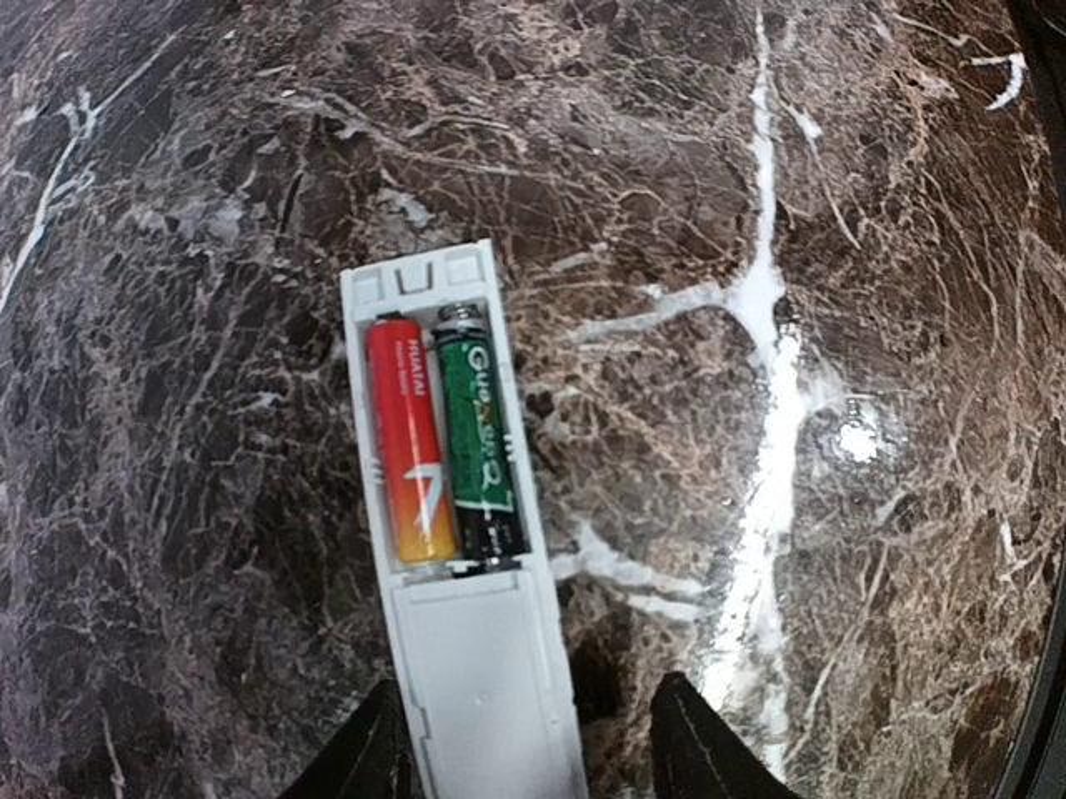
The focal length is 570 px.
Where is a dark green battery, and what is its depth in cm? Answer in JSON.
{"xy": [483, 490], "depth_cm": 9.4}
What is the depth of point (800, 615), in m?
0.11
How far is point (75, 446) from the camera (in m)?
0.12
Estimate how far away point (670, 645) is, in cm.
10.8
